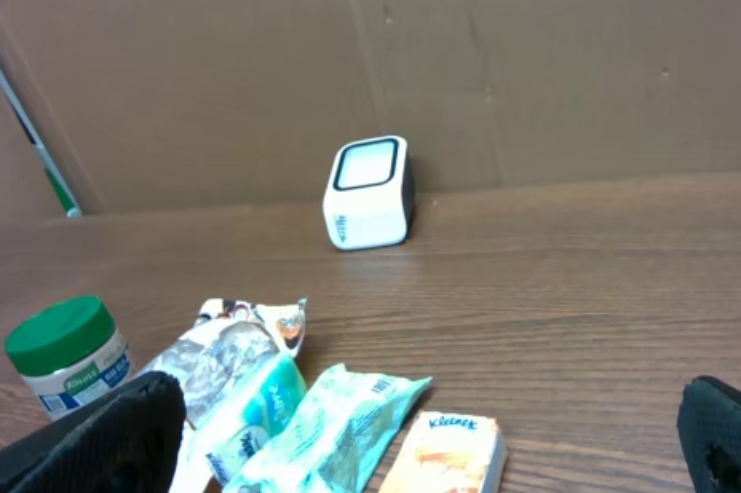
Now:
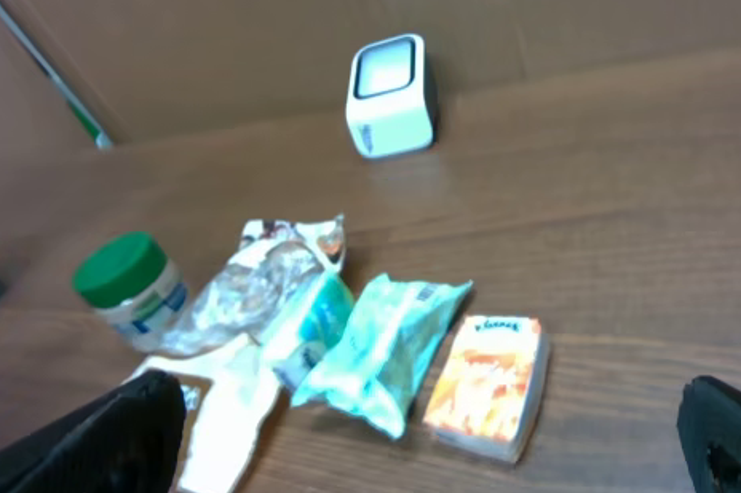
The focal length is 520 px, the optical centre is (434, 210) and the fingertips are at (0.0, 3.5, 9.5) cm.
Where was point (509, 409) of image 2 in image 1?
out of view
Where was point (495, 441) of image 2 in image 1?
out of view
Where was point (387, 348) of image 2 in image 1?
[334, 440]
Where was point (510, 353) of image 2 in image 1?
[464, 453]
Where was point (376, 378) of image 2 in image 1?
[317, 472]
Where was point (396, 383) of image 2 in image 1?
[339, 480]
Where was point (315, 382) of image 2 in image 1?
[251, 472]
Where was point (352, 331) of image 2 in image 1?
[299, 419]
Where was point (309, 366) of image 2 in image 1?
[246, 454]
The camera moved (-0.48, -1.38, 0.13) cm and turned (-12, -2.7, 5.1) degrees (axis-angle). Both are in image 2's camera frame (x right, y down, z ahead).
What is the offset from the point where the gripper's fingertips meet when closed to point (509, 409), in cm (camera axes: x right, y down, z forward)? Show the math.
Match in image 1: out of view, so can't triangulate
Depth ≈ 26.8 cm
Right of the camera = (x − centre x) × depth ÷ focal length = (509 − 434) × 26.8 ÷ 520 = 3.9 cm
Down from the camera = (y − centre y) × depth ÷ focal length = (409 − 210) × 26.8 ÷ 520 = 10.3 cm
From the fingertips = (right, down, depth) − fingertips = (3.9, 10.3, 26.8) − (0.0, 3.5, 9.5) = (3.9, 6.8, 17.3) cm
Between the fingers? no
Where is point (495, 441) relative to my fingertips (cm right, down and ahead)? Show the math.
Match in image 1: out of view, so can't triangulate
Depth ≈ 26.1 cm
Right of the camera = (x − centre x) × depth ÷ focal length = (495 − 434) × 26.1 ÷ 520 = 3.1 cm
Down from the camera = (y − centre y) × depth ÷ focal length = (441 − 210) × 26.1 ÷ 520 = 11.6 cm
From the fingertips = (right, down, depth) − fingertips = (3.1, 11.6, 26.1) − (0.0, 3.5, 9.5) = (3.1, 8.1, 16.6) cm
Between the fingers? no
